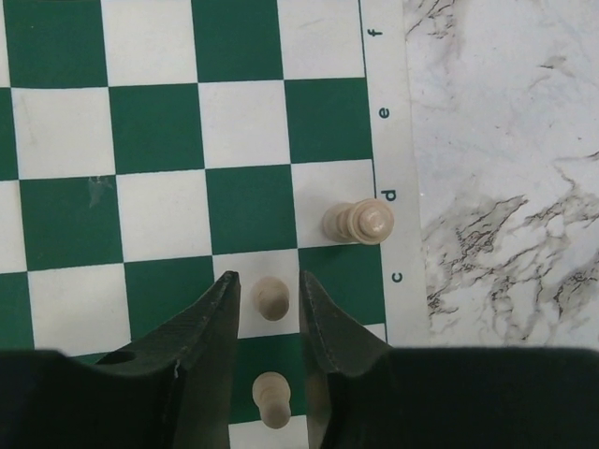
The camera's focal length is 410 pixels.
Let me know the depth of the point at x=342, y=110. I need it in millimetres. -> Approx. 181mm
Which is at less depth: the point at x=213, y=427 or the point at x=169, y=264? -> The point at x=213, y=427
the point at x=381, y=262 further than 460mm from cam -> No
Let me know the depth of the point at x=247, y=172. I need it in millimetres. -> Approx. 175mm
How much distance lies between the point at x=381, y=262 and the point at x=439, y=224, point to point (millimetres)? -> Approx. 33mm
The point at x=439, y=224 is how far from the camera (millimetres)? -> Approx. 189mm
